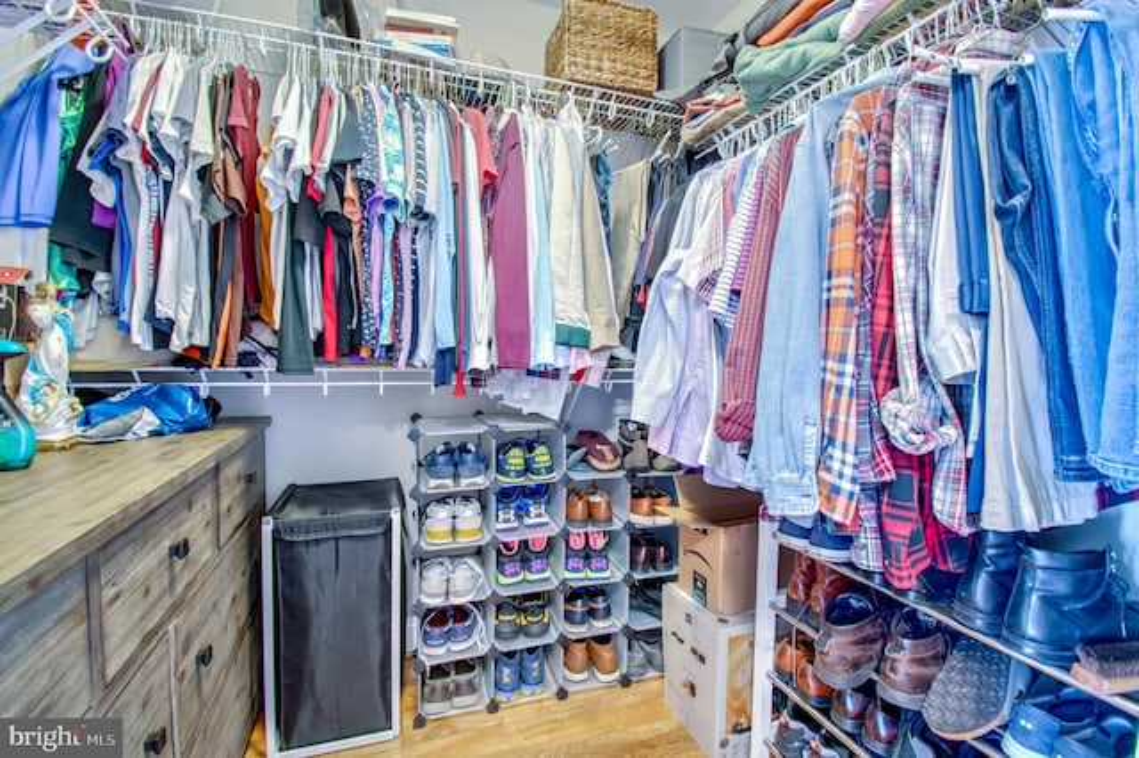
- Is the plaid shirt @ (912,474) less than 0.4 metres out from the lens?
= no
- Depth-wise, which is further back, the cardboard box @ (718,545) or the brown leather shoe @ (849,641)?
= cardboard box
- how far away is the cardboard box @ (718,545) from the brown leather shoe @ (849,641)
(Unit: meters) Number only.
= 0.39
- If I'm looking through this camera, how far away is the spot at (196,249), in meters? Number only.
= 1.27
- Which one's further back, the spot at (561,262) or the spot at (878,500)?
= spot at (561,262)
